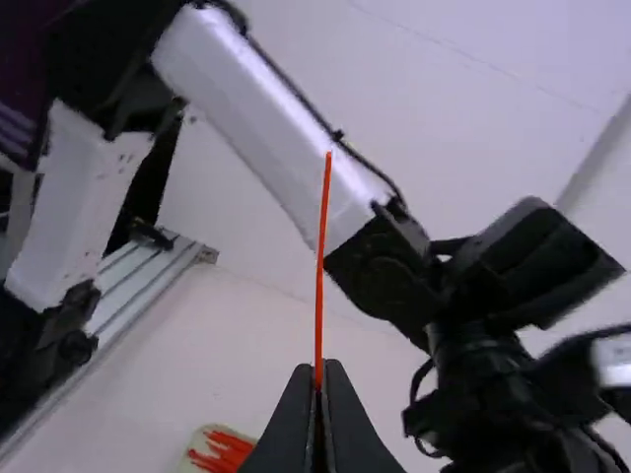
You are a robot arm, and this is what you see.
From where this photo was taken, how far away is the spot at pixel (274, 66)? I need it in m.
0.259 m

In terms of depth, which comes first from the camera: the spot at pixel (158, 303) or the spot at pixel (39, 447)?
the spot at pixel (39, 447)

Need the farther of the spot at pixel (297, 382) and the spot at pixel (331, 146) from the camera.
the spot at pixel (331, 146)

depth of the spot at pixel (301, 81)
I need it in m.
0.736 m

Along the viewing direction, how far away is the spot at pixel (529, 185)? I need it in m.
0.771 m

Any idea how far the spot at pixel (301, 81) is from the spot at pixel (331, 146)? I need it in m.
0.547 m

